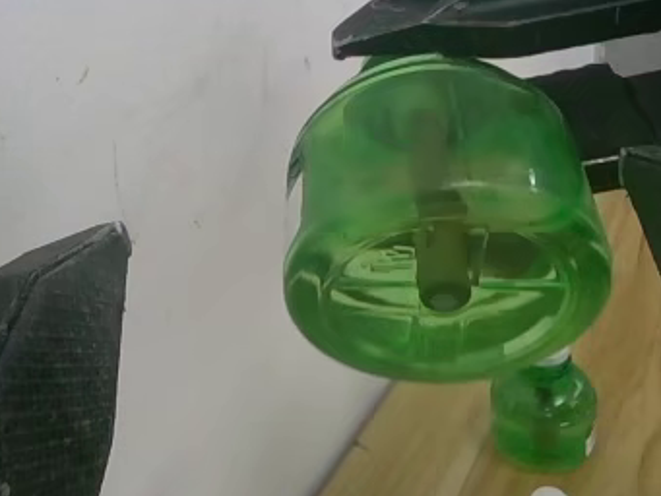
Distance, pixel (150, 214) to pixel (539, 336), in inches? 8.2 in
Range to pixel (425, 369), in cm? 12.3 cm
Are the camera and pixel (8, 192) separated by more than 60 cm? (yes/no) no
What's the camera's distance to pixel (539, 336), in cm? 11.9 cm
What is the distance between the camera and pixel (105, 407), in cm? 8.8 cm
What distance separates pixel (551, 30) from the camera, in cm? 11.3 cm
